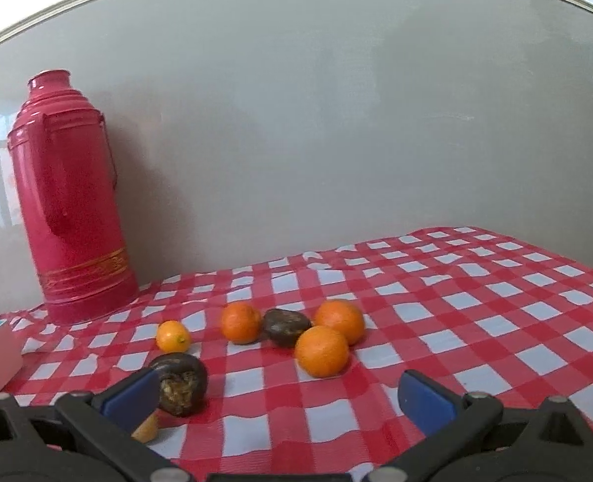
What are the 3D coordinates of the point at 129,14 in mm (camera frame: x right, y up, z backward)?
(-281, 407, -509)

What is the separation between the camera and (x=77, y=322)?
17.00 inches

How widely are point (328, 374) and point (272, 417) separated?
2.14 inches

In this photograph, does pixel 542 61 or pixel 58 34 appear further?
pixel 542 61

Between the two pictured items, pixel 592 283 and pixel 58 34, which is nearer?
pixel 592 283

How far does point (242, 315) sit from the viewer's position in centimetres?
32.1

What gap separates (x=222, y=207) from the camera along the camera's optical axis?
590 mm

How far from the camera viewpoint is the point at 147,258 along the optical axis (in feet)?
1.93

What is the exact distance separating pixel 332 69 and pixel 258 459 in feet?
1.88

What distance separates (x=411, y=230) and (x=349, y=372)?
432mm

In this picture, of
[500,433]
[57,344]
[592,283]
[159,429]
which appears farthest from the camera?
[57,344]

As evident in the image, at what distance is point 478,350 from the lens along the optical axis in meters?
0.26

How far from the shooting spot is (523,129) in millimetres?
630

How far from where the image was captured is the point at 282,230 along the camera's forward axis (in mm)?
609

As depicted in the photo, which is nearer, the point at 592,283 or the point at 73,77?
the point at 592,283

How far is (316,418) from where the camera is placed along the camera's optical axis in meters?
0.21

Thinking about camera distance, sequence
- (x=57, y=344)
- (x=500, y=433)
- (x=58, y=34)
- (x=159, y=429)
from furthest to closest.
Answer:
(x=58, y=34), (x=57, y=344), (x=159, y=429), (x=500, y=433)

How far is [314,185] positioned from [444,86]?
1.021ft

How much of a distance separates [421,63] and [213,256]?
1.645ft

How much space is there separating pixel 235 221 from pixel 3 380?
41.8 cm

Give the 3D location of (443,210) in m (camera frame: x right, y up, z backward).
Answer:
(0.267, 0.059, -0.638)

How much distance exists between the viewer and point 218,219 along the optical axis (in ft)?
1.94

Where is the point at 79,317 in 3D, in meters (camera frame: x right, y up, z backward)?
(-0.295, -0.097, -0.432)
